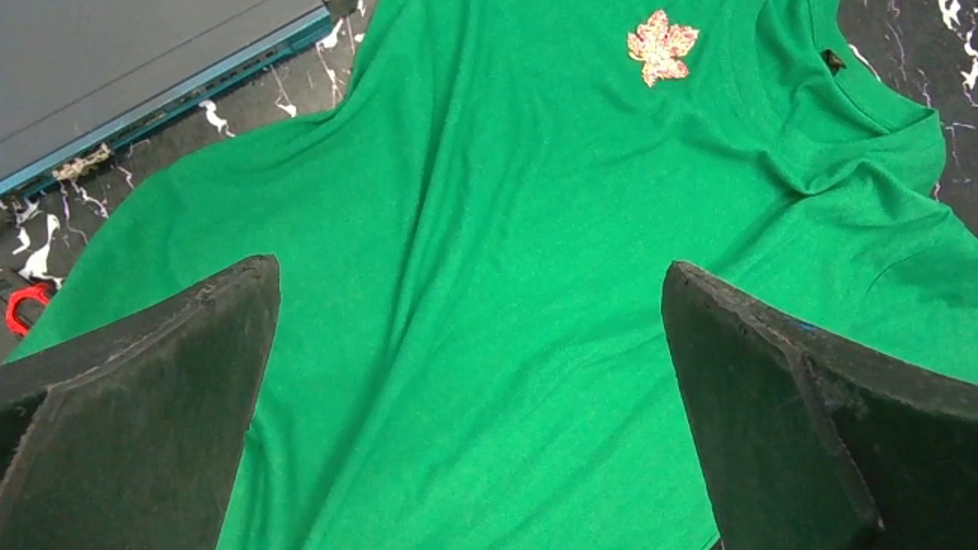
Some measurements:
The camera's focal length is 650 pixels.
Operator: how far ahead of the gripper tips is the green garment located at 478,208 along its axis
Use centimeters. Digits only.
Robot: 15.4
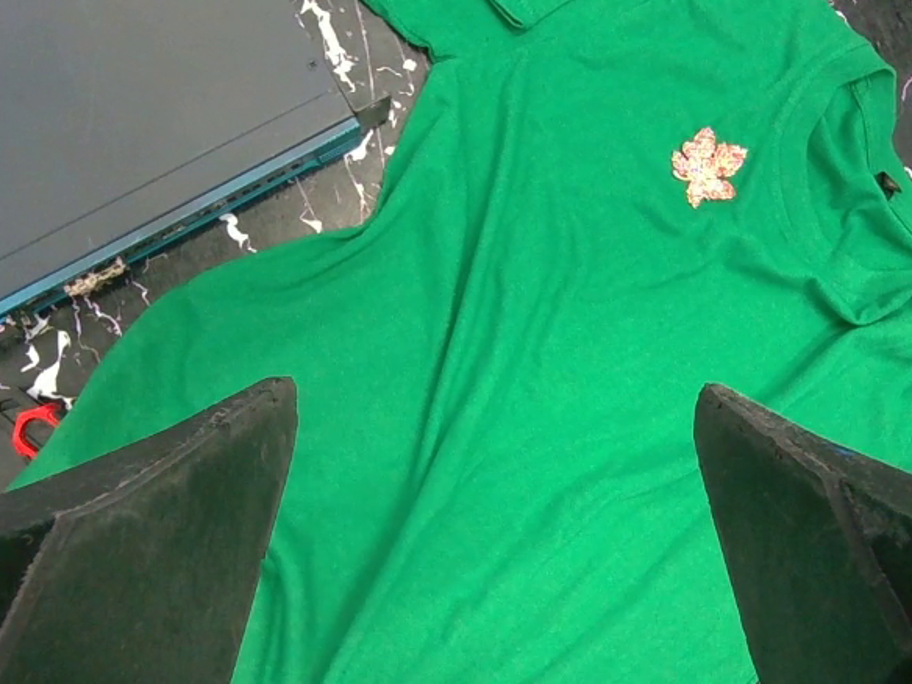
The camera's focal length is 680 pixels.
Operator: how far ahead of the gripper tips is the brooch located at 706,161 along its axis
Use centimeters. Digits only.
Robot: 24.1
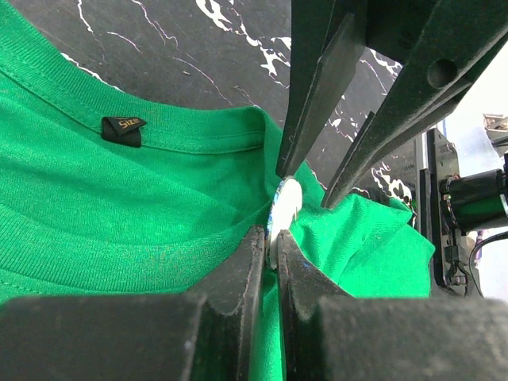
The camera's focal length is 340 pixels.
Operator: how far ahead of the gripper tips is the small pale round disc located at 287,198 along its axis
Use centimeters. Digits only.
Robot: 1.2
